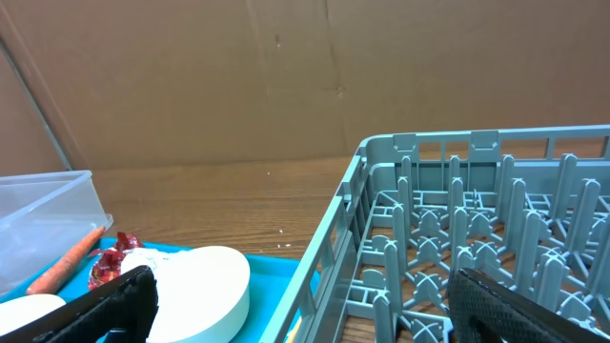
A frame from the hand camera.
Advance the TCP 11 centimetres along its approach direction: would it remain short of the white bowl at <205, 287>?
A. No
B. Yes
B
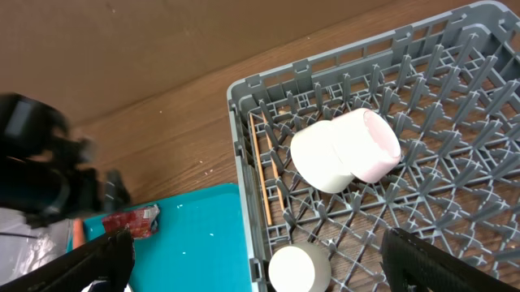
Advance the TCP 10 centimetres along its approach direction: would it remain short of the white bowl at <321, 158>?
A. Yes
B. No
A
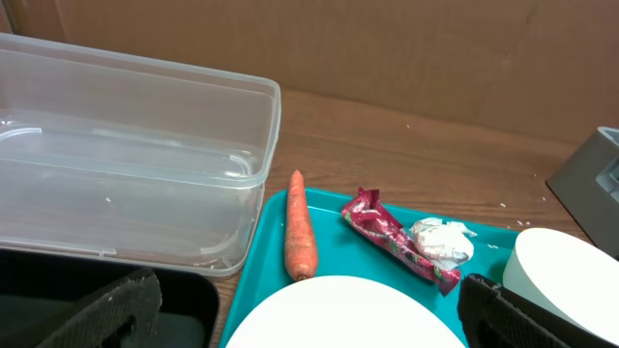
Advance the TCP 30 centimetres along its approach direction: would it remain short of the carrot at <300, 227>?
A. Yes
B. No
B
